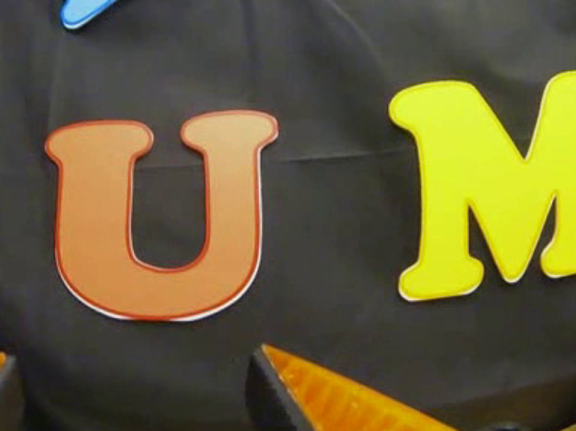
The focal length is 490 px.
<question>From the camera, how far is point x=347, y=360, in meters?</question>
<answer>0.543 meters</answer>
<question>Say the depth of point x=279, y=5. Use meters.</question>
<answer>0.562 meters</answer>
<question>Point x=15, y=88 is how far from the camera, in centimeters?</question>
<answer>55.5 centimeters</answer>
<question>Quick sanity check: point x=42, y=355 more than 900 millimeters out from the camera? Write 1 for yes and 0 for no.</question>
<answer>0</answer>
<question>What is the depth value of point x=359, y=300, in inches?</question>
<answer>21.5 inches</answer>
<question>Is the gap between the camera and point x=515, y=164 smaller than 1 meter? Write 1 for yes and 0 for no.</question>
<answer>1</answer>
